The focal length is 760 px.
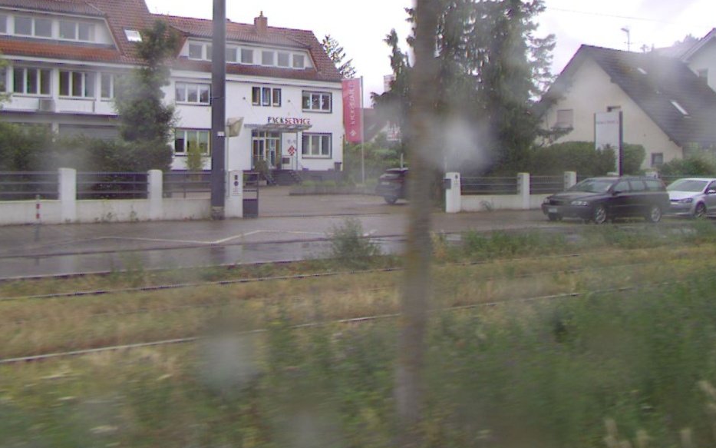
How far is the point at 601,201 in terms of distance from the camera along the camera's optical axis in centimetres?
2543

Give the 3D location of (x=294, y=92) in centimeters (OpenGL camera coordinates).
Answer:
(-459, 896, -5335)

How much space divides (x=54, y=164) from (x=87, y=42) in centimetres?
2719

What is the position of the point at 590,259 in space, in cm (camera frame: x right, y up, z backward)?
(375, -53, -1333)

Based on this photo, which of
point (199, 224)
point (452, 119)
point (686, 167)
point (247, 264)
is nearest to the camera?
point (247, 264)

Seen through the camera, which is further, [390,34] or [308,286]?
[390,34]

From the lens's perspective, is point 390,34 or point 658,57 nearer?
point 390,34

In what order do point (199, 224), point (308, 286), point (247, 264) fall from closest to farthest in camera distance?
1. point (308, 286)
2. point (247, 264)
3. point (199, 224)

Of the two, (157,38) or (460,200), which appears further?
(460,200)

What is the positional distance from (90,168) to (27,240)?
4.93m

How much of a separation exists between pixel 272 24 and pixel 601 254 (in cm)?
4667

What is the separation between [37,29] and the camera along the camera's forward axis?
49.0 m

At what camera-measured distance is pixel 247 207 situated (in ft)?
75.1

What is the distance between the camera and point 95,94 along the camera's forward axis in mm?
44215

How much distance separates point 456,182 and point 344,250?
15.8m

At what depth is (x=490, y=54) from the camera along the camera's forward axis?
29715 mm

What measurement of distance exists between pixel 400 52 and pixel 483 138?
4.45 meters

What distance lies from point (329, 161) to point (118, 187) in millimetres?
35451

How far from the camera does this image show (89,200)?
63.2 feet

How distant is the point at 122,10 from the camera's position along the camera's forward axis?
47622 mm

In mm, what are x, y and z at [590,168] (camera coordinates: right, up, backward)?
(9758, 2357, -34286)

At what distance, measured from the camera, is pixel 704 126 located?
48.1 meters

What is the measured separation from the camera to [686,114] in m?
47.9
